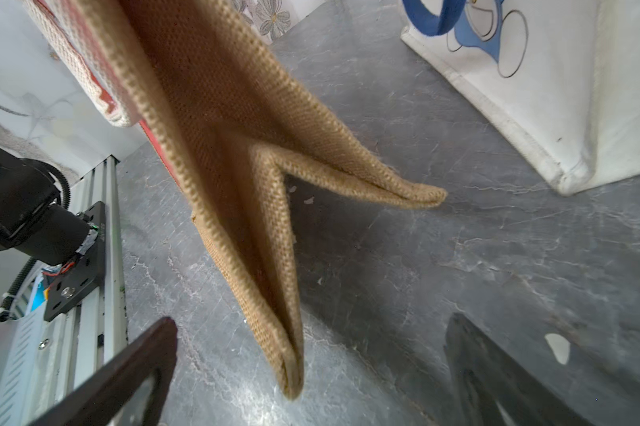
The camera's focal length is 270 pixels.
In this wrist-cam shot, is the white tote on the left or the right side of the fingers? Return JSON.
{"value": "right"}
What up/down adjustment of the end effector, in its own frame, centers it on the white tote? Give it in cm. Return JSON. Positive means up.
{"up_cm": 8.2}
Tell me the distance from the camera to the white tote. Give it in cm. Return JSON.
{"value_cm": 16.3}
